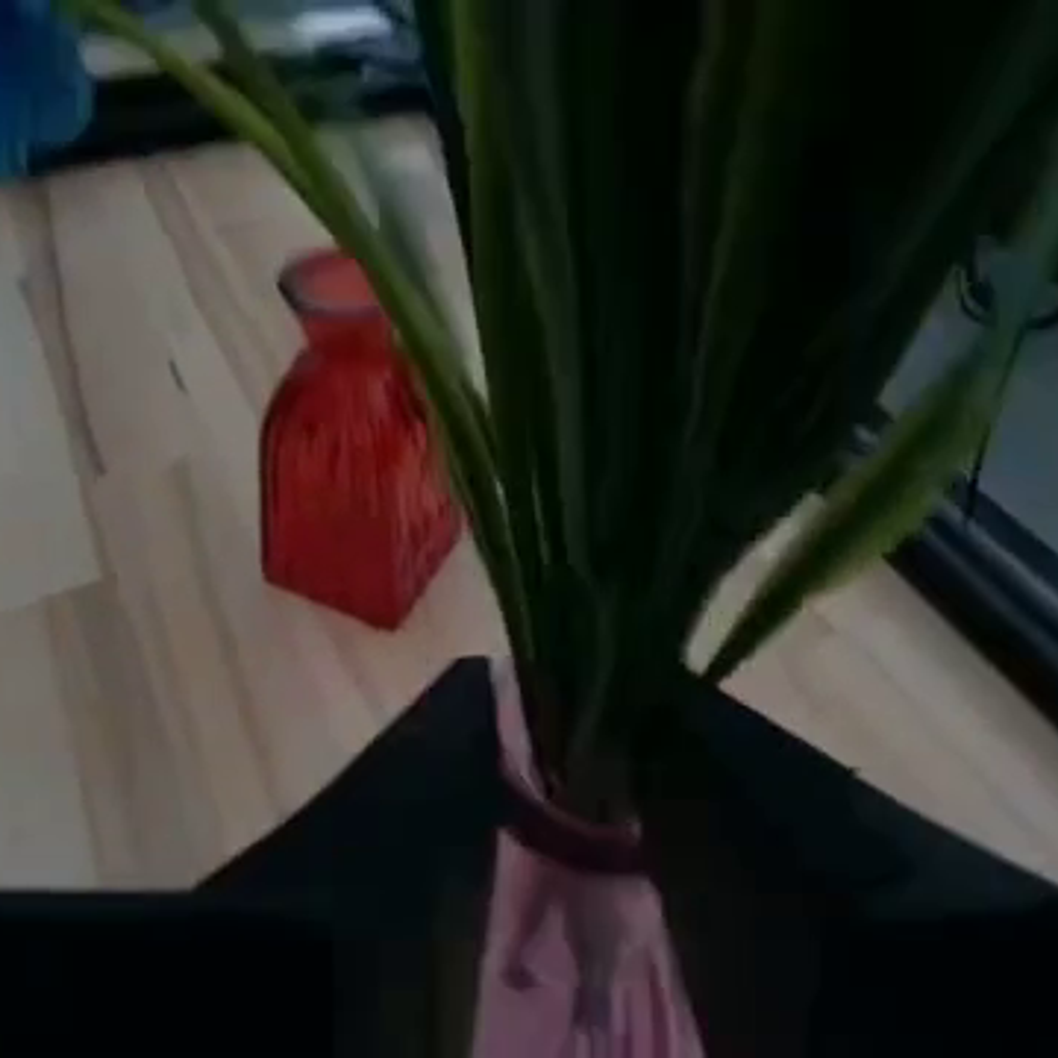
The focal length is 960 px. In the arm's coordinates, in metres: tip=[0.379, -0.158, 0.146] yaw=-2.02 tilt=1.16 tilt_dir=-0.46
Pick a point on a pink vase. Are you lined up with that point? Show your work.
Pink vase: at (580, 980)
Where the gripper would land if it went straight down: (576, 694)
Offset right in the image ≈ 0.001 m
Offset up in the image ≈ -0.023 m
Image right, in the arm's axes = (cos(yaw), sin(yaw)) = (cos(-2.02), sin(-2.02)) = (-0.434, -0.901)
Image up, in the arm's axes = (-sin(yaw), cos(yaw)) = (0.901, -0.434)
Move = offset right × image right + offset up × image up = 0.001 × (-0.434, -0.901) + (-0.023) × (0.901, -0.434) = (-0.021, 0.009) m
New position = tip + move = (0.379, -0.158) + (-0.021, 0.009) = (0.358, -0.149) m
Length of the move = √((-0.021)² + 0.009²) = 0.023 m
Lined up (within 0.02 m)? 0.023 ≥ 0.02, so no
